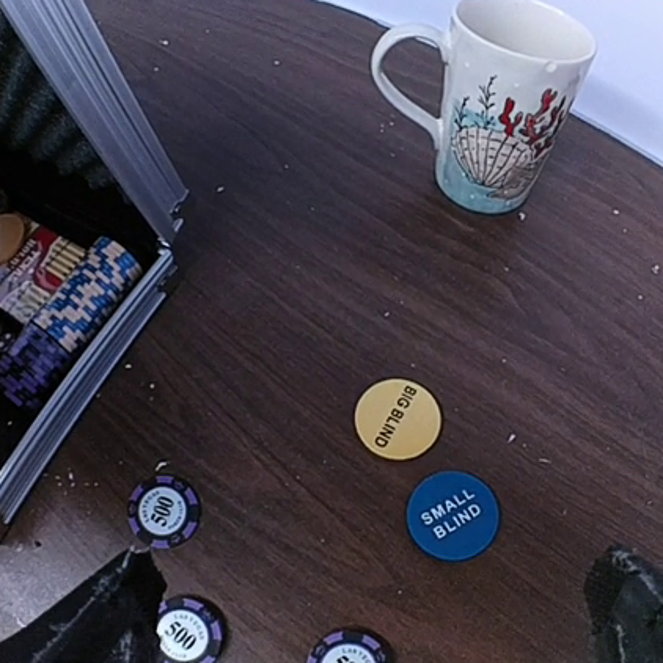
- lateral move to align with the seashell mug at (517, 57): Right 8.1 cm
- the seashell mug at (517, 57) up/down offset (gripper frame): Up 10.4 cm
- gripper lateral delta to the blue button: Right 4.4 cm
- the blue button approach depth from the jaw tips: 13.1 cm
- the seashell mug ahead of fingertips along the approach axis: 23.4 cm
